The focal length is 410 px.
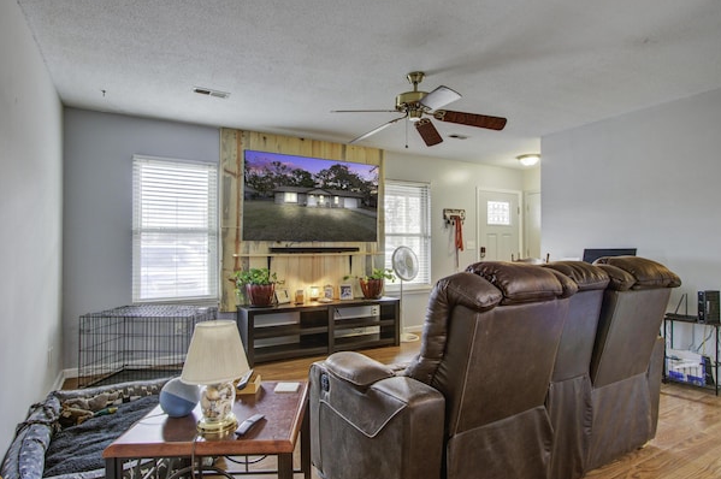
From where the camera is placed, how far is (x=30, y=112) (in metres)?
2.62

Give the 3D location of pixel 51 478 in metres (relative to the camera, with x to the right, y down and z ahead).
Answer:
(-1.39, 1.07, 1.82)

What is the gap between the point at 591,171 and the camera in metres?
4.73

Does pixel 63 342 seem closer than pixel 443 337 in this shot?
No

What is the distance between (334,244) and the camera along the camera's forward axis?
5317mm

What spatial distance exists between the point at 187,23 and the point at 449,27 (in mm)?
1613

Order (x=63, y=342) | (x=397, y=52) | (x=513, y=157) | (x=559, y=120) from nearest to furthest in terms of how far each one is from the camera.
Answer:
(x=397, y=52) < (x=63, y=342) < (x=559, y=120) < (x=513, y=157)

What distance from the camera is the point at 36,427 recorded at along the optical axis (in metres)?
2.25

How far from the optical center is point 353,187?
17.8 ft

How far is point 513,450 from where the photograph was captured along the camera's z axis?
179 centimetres

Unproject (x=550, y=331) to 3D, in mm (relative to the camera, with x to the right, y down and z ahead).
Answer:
(807, 392, 1775)

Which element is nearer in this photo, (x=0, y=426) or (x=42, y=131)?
(x=0, y=426)

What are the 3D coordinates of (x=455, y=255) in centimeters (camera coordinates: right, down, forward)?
(148, 25, 649)

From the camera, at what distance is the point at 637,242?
430 centimetres

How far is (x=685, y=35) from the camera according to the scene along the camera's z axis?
9.09 feet

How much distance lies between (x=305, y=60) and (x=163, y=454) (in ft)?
8.73

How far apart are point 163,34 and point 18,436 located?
249 centimetres

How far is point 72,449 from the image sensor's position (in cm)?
223

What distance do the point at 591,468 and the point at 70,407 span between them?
10.4 feet

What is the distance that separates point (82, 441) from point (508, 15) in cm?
349

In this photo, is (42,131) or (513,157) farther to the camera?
(513,157)

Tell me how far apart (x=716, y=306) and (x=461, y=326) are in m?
3.26

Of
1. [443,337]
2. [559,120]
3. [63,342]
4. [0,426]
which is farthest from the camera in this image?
[559,120]
